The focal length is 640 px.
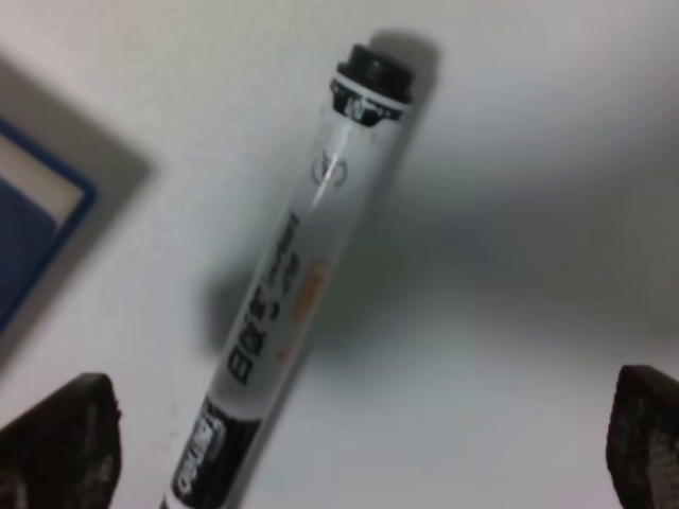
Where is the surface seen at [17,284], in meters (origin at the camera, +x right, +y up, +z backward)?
(-0.066, -0.006, -0.132)

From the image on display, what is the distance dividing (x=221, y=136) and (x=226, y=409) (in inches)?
2.28

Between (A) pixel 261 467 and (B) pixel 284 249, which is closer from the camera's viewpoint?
(B) pixel 284 249

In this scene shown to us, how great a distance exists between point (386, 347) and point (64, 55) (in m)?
0.092

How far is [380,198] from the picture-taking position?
0.453 ft

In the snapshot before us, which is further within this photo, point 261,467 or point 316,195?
point 261,467

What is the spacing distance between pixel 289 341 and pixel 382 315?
0.085ft

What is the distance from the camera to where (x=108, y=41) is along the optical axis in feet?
0.410

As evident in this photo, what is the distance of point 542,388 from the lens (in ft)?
0.517

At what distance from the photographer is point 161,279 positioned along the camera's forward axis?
0.144 m

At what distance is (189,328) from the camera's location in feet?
0.489

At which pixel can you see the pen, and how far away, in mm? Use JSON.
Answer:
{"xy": [297, 286], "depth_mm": 128}

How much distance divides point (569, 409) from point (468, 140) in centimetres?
7.3

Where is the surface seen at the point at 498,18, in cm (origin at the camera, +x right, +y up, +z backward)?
(3.0, 4.5, -12.5)

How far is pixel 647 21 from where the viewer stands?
0.126 m

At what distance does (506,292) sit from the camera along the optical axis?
0.147m

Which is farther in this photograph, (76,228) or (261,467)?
(261,467)

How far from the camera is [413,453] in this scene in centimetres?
16.4
